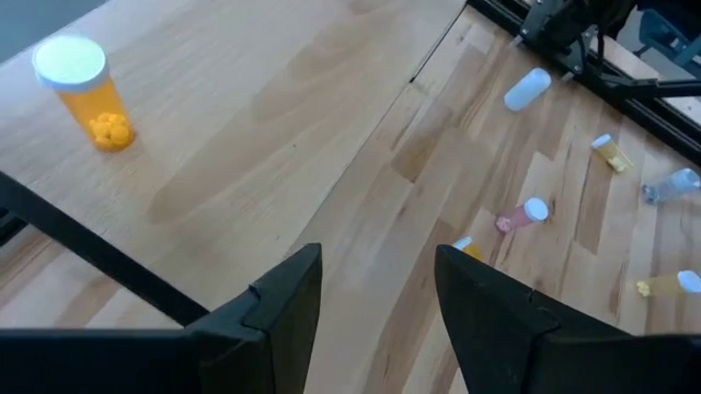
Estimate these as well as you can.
Operator: Needed: the hand-frame displacement taking the fingertips to the small orange-yellow bottle at (69, 59). A rough figure will do. Say it as you would aloud.
Robot: thirteen centimetres to the left, six centimetres up, six centimetres forward
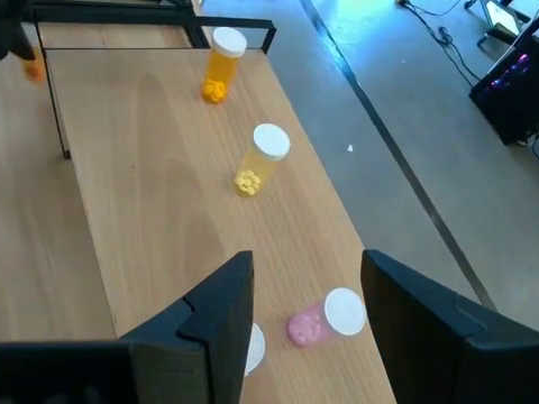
Operator: Needed: the hand-frame displacement taking the fingertips to the pink bottle at (335, 319). A rough figure will do. Say it as you would aloud.
Robot: two centimetres to the right, seven centimetres down, seven centimetres forward
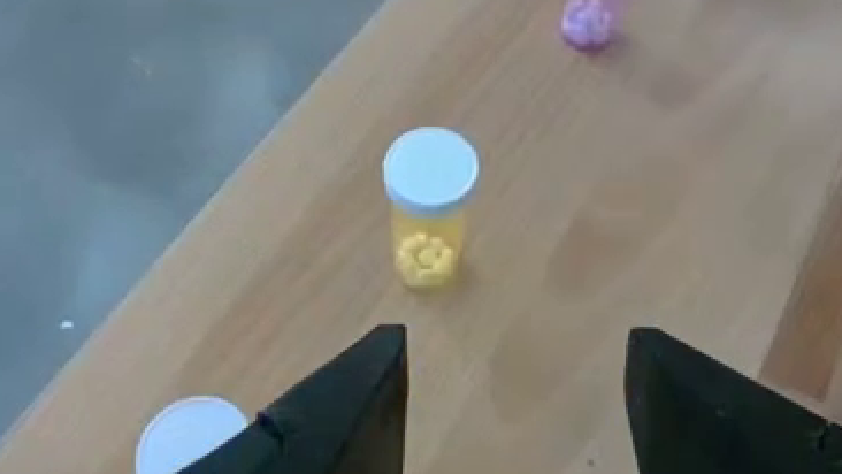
Operator: Needed: the hand-frame displacement taking the fingertips to the yellow bottle. A rough figure will do. Say it as you would aloud.
Robot: two centimetres to the left, zero centimetres up, ten centimetres forward
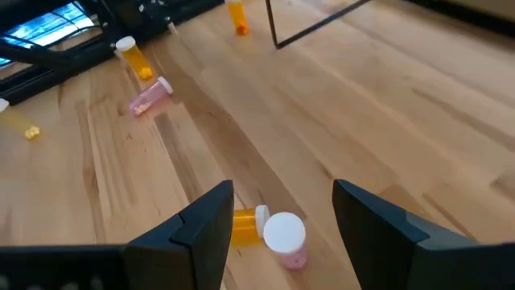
Operator: Needed: the hand-frame displacement taking the fingertips to the pink bottle at (159, 89). A rough figure will do. Say it as you would aloud.
Robot: sixteen centimetres to the left, zero centimetres up, twenty-seven centimetres forward
